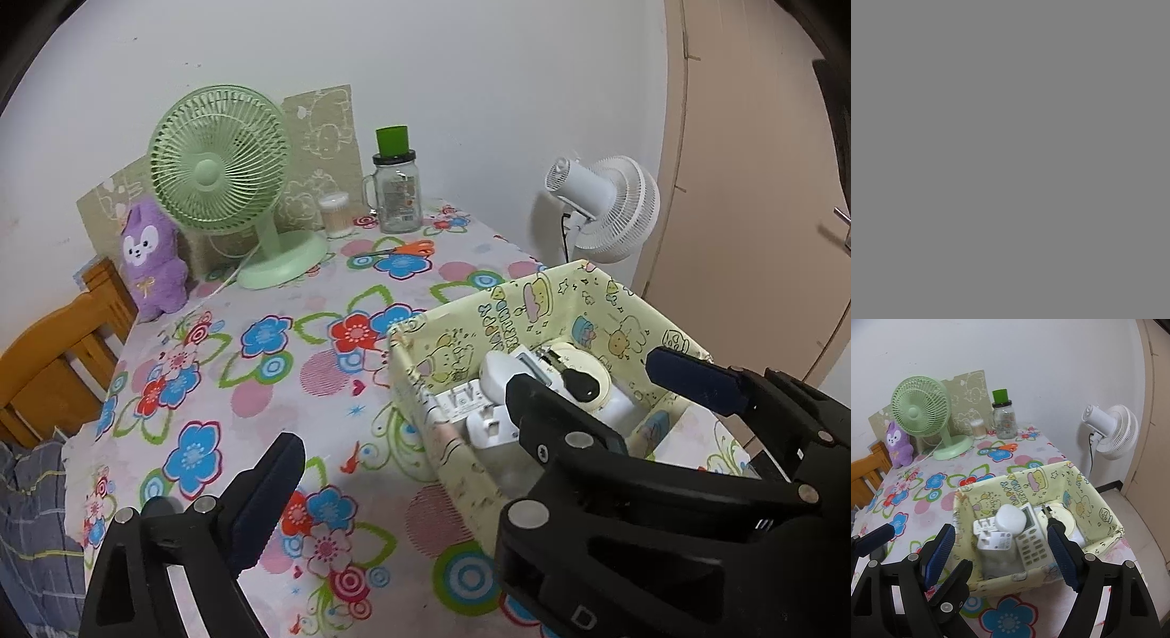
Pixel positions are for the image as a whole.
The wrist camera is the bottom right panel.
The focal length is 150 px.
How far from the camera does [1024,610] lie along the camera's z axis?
5.99 inches

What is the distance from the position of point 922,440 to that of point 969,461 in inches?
13.12

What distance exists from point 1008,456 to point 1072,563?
40.5 centimetres

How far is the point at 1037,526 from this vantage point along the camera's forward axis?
21.7 cm

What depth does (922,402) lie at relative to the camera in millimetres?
336

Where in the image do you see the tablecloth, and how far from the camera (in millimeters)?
(943, 466), 474 millimeters

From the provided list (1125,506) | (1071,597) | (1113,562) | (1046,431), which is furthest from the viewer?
(1125,506)

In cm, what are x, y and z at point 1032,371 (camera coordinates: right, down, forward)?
(10.3, -46.5, 52.7)

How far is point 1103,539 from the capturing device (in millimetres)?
131

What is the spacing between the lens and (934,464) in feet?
1.630

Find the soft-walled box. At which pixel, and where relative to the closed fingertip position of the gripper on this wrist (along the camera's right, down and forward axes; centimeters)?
[1095,496], offset (12.2, -2.2, 5.2)

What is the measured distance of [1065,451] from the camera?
32.11 inches

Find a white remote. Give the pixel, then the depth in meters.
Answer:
[1033,540], 0.207 meters

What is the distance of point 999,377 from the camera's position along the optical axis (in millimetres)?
523

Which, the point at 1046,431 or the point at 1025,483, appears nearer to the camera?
the point at 1025,483

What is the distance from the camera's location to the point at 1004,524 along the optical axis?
0.656 ft

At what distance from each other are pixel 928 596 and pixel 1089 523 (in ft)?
0.942

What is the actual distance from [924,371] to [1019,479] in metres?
0.599

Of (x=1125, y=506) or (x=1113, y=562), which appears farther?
(x=1125, y=506)

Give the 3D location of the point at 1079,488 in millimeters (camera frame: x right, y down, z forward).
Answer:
(105, 14, 211)
